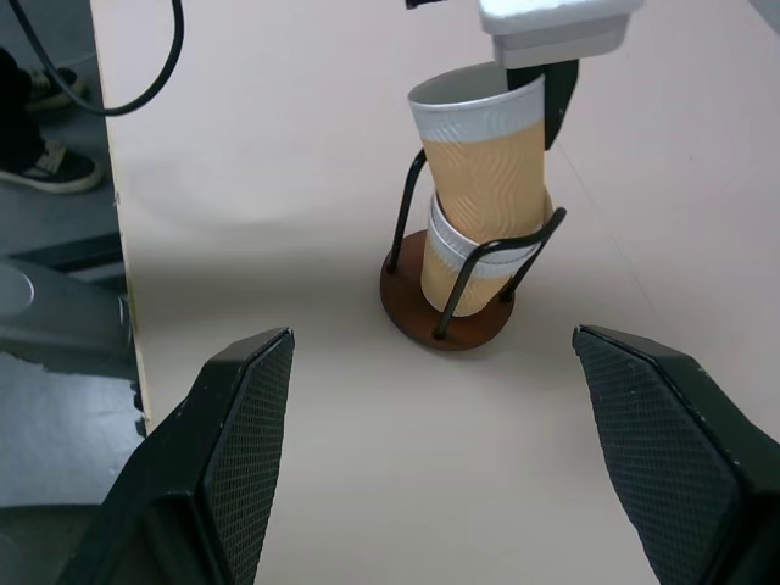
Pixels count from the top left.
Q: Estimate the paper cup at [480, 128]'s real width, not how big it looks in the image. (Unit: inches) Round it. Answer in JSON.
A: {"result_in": 2}
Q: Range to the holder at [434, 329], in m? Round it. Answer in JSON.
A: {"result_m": 0.34}
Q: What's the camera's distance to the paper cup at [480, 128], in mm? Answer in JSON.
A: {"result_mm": 217}
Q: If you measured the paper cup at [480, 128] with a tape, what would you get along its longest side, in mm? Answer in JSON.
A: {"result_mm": 88}
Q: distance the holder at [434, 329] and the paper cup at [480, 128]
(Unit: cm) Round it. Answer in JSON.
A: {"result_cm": 16}
